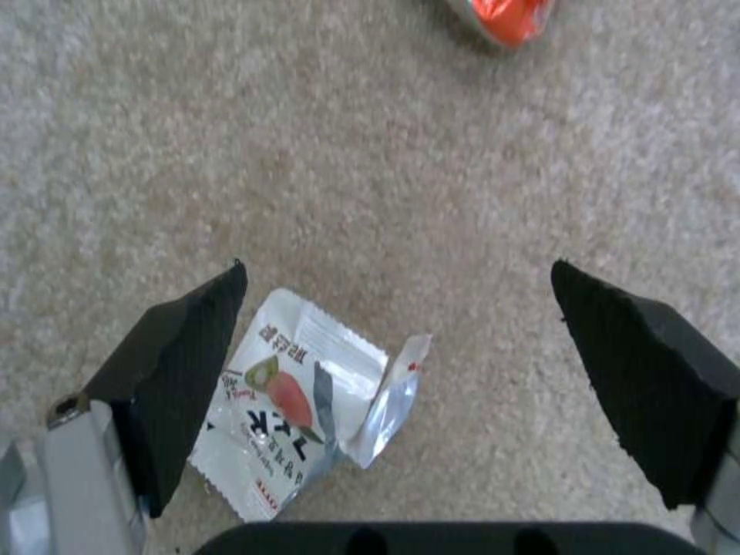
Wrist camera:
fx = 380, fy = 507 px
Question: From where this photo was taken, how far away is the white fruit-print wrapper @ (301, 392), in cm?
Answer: 13

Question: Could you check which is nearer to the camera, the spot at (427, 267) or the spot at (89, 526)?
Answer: spot at (89, 526)

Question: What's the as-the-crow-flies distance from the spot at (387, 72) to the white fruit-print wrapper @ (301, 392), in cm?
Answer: 11

